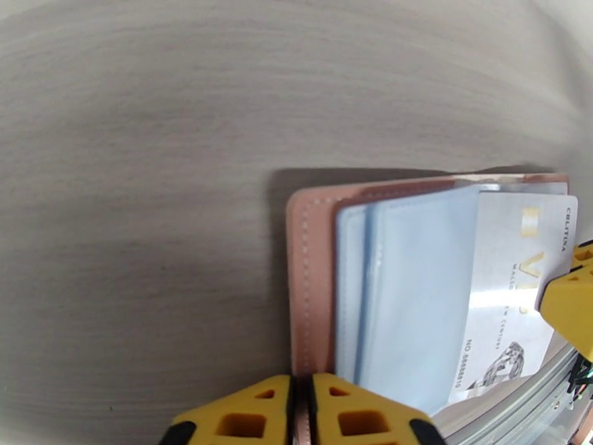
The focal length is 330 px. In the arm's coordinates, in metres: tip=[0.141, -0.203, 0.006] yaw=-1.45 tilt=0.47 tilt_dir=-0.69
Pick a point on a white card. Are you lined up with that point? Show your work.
White card: pixel (515, 290)
Where the gripper would land: (295, 387)
Offset right in the picture ≈ 0.087 m
Offset up in the picture ≈ 0.024 m
Picture right, in the arm's axes = (cos(yaw), sin(yaw)) = (cos(-1.45), sin(-1.45)) = (0.121, -0.993)
Picture up, in the arm's axes = (-sin(yaw), cos(yaw)) = (0.993, 0.121)
Move = offset right × picture right + offset up × picture up = 0.087 × (0.121, -0.993) + 0.024 × (0.993, 0.121) = (0.034, -0.083) m
Goal = tip + move = (0.141, -0.203) + (0.034, -0.083) = (0.175, -0.286) m
Length of the move = √(0.034² + (-0.083)²) = 0.090 m
Lined up (within 0.02 m)? 0.090 ≥ 0.02, so no
